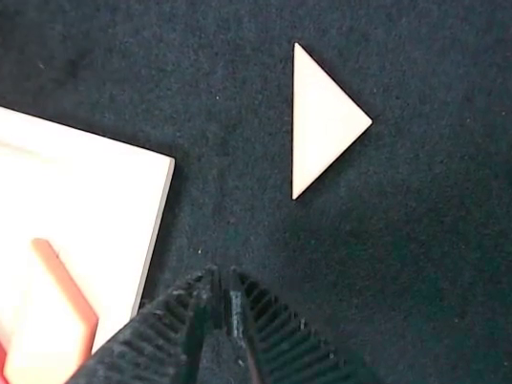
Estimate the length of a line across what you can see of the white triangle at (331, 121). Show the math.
Physical size ≈ 2.5 cm
Opposite edges: (293, 121), (372, 122)
Size in the image = √((372 - 293)² + (122 - 121)²) = 79 px
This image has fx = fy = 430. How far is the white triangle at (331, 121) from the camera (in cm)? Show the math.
Distance from the camera = focal length × physical size / size in the image = 430 × 2.5 / 79 = 13.6 cm
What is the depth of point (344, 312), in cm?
15.3
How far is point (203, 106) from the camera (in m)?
0.14
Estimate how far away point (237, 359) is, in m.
0.15
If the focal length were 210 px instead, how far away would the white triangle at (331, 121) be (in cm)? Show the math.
Distance from the camera = focal length × physical size / size in the image = 210 × 2.5 / 79 = 6.6 cm
